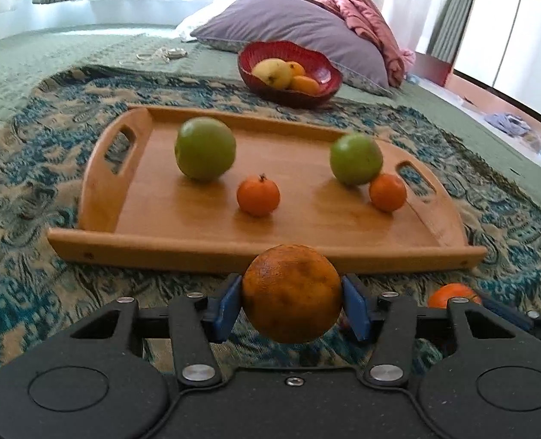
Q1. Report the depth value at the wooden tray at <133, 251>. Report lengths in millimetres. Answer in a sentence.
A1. Measured from the camera, the wooden tray at <133, 251> is 194 mm away.

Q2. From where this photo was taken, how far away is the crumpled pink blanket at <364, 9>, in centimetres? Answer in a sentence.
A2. Measured from the camera, the crumpled pink blanket at <364, 9> is 99.1 cm away.

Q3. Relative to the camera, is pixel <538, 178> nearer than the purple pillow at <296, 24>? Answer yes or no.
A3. yes

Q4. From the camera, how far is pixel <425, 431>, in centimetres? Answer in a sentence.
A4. Relative to the camera, pixel <425, 431> sits at a depth of 4.2 cm.

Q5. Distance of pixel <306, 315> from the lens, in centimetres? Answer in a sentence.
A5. Relative to the camera, pixel <306, 315> sits at a depth of 12.2 cm.

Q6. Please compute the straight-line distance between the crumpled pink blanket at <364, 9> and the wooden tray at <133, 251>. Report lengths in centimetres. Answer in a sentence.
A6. The wooden tray at <133, 251> lies at a distance from the crumpled pink blanket at <364, 9> of about 122.6 cm.

